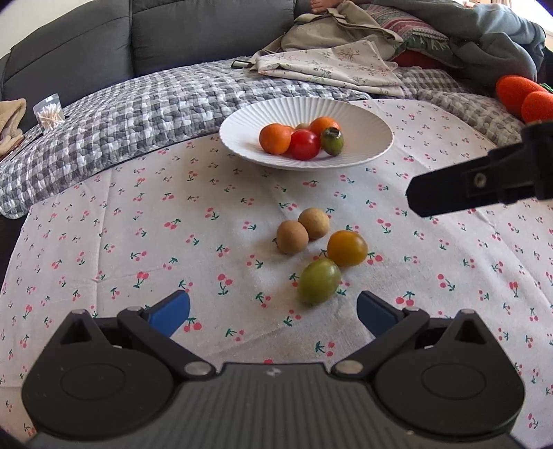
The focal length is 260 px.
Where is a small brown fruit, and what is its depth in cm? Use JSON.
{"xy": [292, 239], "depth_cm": 20.4}
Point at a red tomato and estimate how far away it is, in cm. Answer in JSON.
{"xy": [304, 147], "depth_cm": 28.7}
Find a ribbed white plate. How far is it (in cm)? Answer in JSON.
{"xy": [367, 136], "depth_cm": 30.3}
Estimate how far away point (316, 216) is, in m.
0.21
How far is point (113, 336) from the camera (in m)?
0.07
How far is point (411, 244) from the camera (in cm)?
21.2
